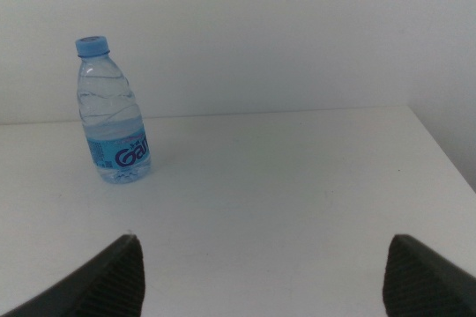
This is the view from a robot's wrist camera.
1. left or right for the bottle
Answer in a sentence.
Relative to the end effector, the bottle falls on the left.
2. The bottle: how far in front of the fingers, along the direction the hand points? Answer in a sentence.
Depth-wise, along the approach, the bottle lies in front of the fingers by 33 centimetres.
